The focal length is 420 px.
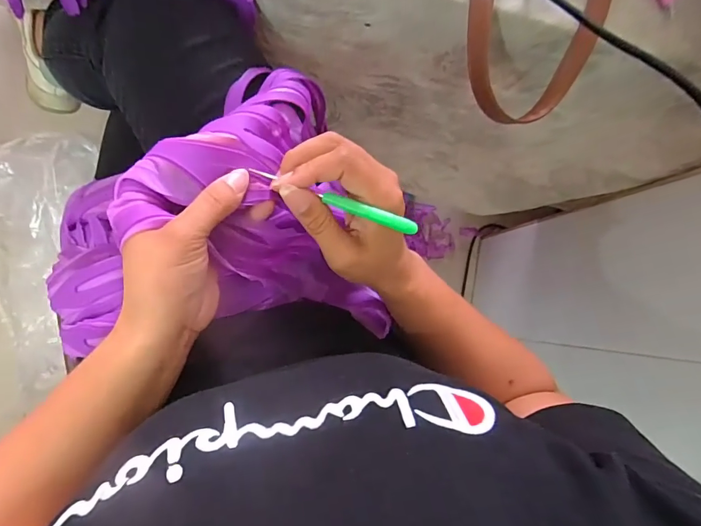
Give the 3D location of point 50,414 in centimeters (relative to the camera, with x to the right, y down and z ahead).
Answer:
(-19.5, 9.8, 25.3)

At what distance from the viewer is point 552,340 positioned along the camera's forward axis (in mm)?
797

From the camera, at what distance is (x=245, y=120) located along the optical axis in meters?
0.29

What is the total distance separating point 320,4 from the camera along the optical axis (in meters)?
0.39

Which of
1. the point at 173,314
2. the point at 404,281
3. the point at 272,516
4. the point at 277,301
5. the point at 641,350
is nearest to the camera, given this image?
the point at 272,516

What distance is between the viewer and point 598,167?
0.62 meters

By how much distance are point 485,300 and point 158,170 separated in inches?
36.15

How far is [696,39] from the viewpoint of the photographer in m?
0.42

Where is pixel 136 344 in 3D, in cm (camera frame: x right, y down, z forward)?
(-12.6, 4.8, 23.4)

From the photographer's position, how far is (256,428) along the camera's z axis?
0.22 m

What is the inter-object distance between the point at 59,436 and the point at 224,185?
0.633 feet

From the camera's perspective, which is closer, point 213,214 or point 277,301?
point 213,214

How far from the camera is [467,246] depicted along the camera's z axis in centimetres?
114.3

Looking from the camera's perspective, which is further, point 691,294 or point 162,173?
point 691,294

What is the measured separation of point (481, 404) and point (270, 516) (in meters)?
0.13

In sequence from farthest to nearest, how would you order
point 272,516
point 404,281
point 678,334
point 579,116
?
point 678,334 → point 579,116 → point 404,281 → point 272,516

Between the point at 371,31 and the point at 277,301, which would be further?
the point at 371,31

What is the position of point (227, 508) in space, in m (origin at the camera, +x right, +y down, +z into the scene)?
(-0.056, 0.110, 0.183)

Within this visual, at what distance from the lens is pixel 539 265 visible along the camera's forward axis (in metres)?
0.87

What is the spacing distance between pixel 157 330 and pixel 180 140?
120 mm

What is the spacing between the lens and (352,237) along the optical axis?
283mm

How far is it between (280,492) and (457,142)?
1.831 feet

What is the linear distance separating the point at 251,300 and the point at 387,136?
38.8cm
